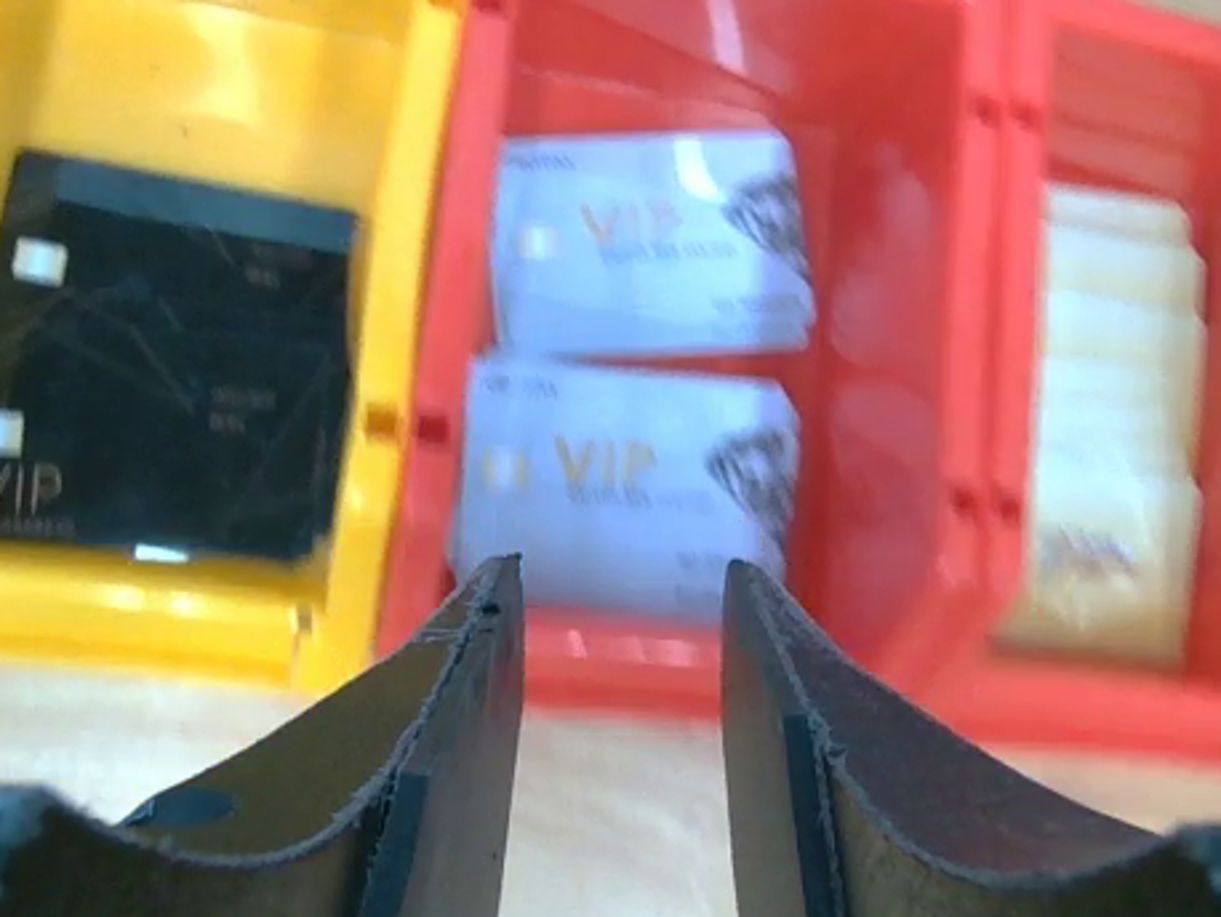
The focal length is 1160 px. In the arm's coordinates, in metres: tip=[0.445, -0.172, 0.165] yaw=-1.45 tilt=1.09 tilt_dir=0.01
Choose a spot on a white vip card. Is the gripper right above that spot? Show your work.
White vip card: pixel (646, 222)
Where the gripper would land: (496, 621)
Offset right in the image ~ 0.037 m
Offset up in the image ~ 0.108 m
Image right, in the arm's axes = (cos(yaw), sin(yaw)) = (cos(-1.45), sin(-1.45)) = (0.121, -0.993)
Image up, in the arm's axes = (-sin(yaw), cos(yaw)) = (0.993, 0.121)
Move = offset right * image right + offset up * image up = 0.037 * (0.121, -0.993) + 0.108 * (0.993, 0.121) = (0.112, -0.024) m
New position = tip + move = (0.445, -0.172) + (0.112, -0.024) = (0.557, -0.196) m
Length of the move = sqrt(0.112**2 + (-0.024)**2) = 0.115 m
Lined up (within 0.02 m)? 0.115 >= 0.02, so no
